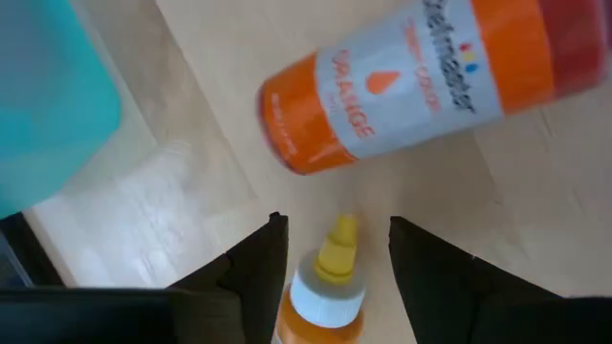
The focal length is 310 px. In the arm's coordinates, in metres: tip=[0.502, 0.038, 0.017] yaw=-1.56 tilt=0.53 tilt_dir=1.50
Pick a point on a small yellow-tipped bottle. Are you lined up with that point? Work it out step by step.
Small yellow-tipped bottle: at (323, 286)
Going straight down, the gripper lands at: (349, 217)
Gap right in the picture ≈ 0.000 m
Gap up in the picture ≈ -0.018 m
Picture right, in the arm's axes = (cos(yaw), sin(yaw)) = (cos(-1.56), sin(-1.56)) = (0.011, -1.000)
Picture up, in the arm's axes = (-sin(yaw), cos(yaw)) = (1.000, 0.011)
Move = gap right * picture right + gap up * picture up = 0.000 * (0.011, -1.000) + (-0.018) * (1.000, 0.011) = (-0.018, 0.000) m
New position = tip + move = (0.502, 0.038) + (-0.018, 0.000) = (0.484, 0.038) m
Distance to move = sqrt((-0.018)^2 + 0.000^2) = 0.018 m
Lined up (within 0.02 m)? 0.018 < 0.02, so yes
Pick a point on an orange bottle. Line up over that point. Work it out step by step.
Orange bottle: at (420, 81)
Going straight down, the gripper lands at: (349, 217)
Gap right in the picture ≈ 0.028 m
Gap up in the picture ≈ 0.051 m
Picture right, in the arm's axes = (cos(yaw), sin(yaw)) = (cos(-1.56), sin(-1.56)) = (0.011, -1.000)
Picture up, in the arm's axes = (-sin(yaw), cos(yaw)) = (1.000, 0.011)
Move = gap right * picture right + gap up * picture up = 0.028 * (0.011, -1.000) + 0.051 * (1.000, 0.011) = (0.051, -0.027) m
New position = tip + move = (0.502, 0.038) + (0.051, -0.027) = (0.553, 0.011) m
Distance to move = sqrt(0.051^2 + (-0.027)^2) = 0.058 m
Lined up to begin with (within 0.02 m)? 0.058 >= 0.02, so no
